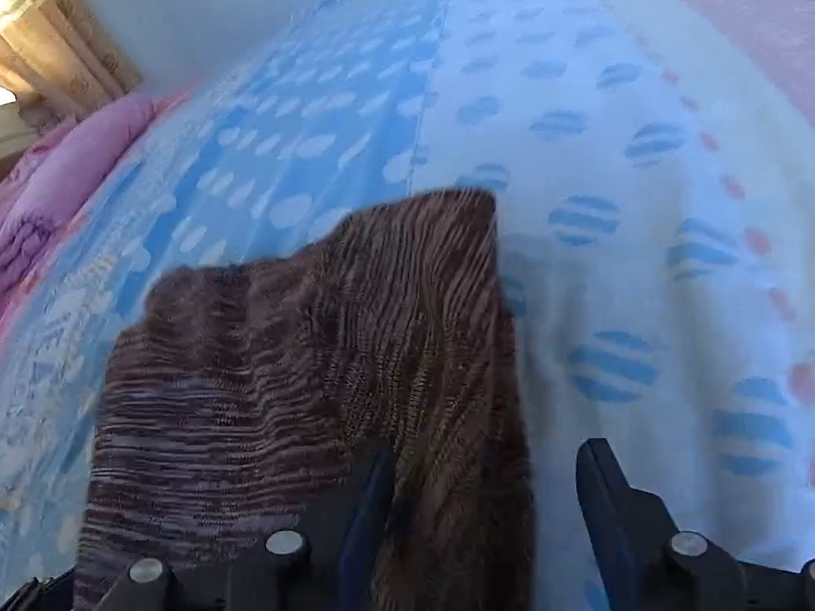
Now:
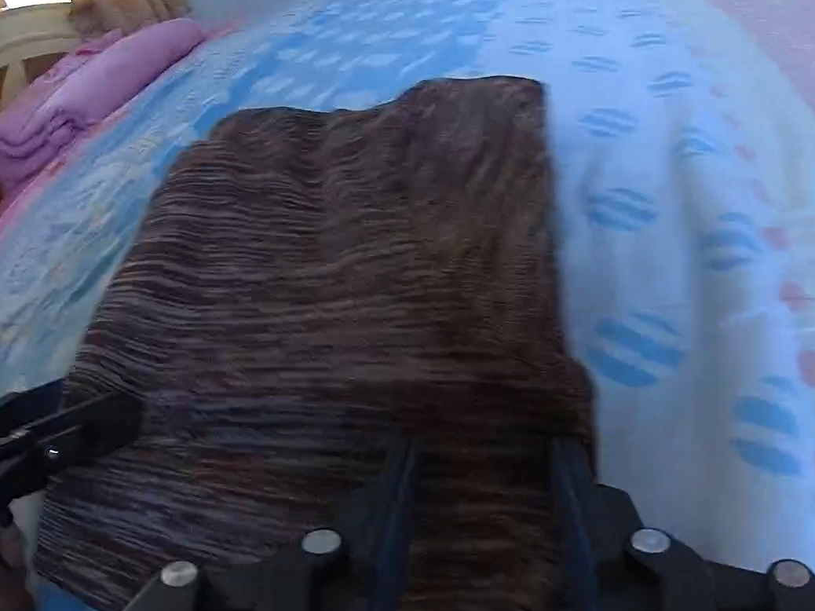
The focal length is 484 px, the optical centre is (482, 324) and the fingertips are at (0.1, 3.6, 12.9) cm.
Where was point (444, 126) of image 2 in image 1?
[369, 303]
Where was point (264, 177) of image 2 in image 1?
[191, 384]
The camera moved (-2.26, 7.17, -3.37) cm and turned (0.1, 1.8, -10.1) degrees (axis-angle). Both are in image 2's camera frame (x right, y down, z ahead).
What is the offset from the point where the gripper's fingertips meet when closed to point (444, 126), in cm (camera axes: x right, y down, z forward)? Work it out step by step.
Same point in image 1: (369, 303)
Lens distortion: small
Without the rotation = (369, 303) rotated by (-0.1, -1.8, 10.1) degrees = (358, 283)
Parallax in y = 283 - 126 = 157 px
Pixels from centre = 283 - 324 = -41 px
Depth = (focal length * move down - pixels from centre * move ahead) / parallax = (484 * 7.17 - (-41) * (-3.37)) / 157 = (3470.28 - 138.17) / 157 = 3332.11 / 157 = 21.2 cm
Right of the camera ~ -1.8 cm
Down from the camera ~ -9.3 cm
Offset = (right, down, depth) - fingertips = (-1.8, -9.3, 21.2) - (0.1, 3.6, 12.9) = (-1.9, -12.9, 8.3) cm
Would the fingertips close on that exact spot? no
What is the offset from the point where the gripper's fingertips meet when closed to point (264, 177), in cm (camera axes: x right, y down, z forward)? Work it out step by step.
Same point in image 1: (191, 384)
Lens distortion: too large to triangulate
Estimated depth ~ 19.9 cm
Right of the camera ~ -10.0 cm
Down from the camera ~ -6.8 cm
Offset = (right, down, depth) - fingertips = (-10.0, -6.8, 19.9) - (0.1, 3.6, 12.9) = (-10.1, -10.4, 7.0) cm
Would the fingertips close on that exact spot? no
